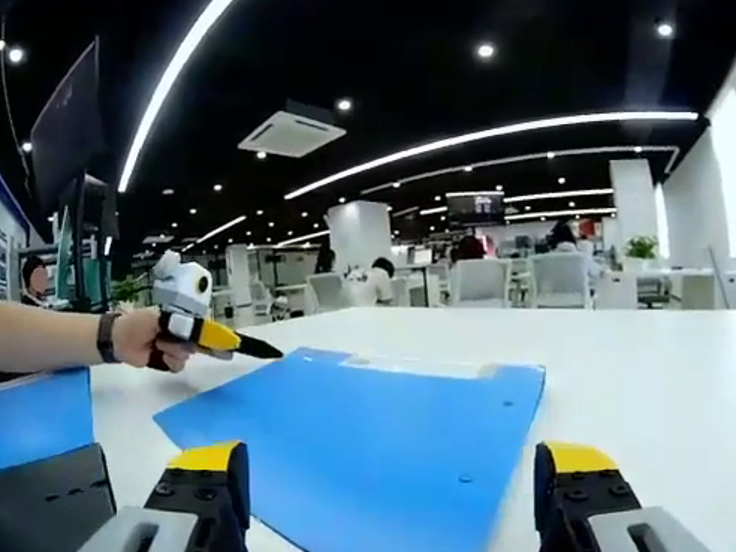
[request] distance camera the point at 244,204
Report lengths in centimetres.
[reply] 528.3 centimetres from the camera.
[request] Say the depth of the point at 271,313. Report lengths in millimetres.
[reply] Maybe 4722 millimetres.
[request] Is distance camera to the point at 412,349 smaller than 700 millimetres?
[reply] Yes.
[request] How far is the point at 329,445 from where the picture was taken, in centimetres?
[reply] The point at 329,445 sits about 19.3 centimetres away.
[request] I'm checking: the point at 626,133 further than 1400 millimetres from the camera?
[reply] Yes.
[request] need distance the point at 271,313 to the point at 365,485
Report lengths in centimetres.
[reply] I'd say 483.3 centimetres.
